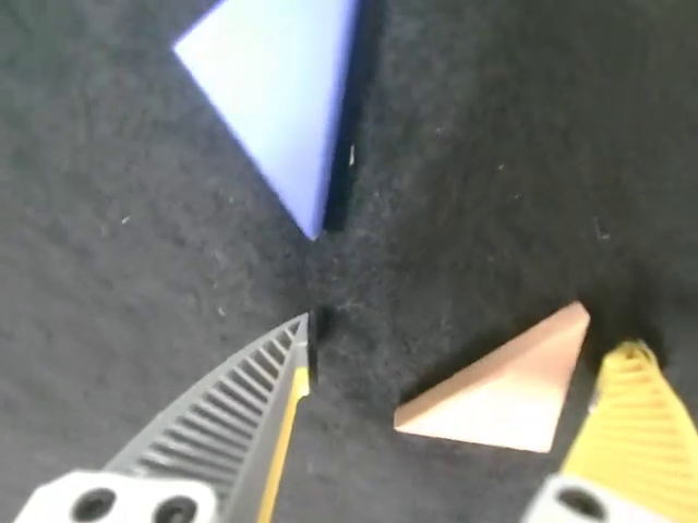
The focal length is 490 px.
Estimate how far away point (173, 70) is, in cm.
11.0
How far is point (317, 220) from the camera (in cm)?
10.7
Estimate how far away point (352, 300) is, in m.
0.117
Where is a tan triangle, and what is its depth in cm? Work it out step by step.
Location: (503, 402)
Edges: (483, 357), (540, 451)
Span in pixels = sqrt((540 - 483)**2 + (451 - 357)**2) = 110 px
True span ~ 2.7 cm
Distance from the camera = focal length * true span / span in pixels = 490 * 2.7 / 110 = 12.0 cm
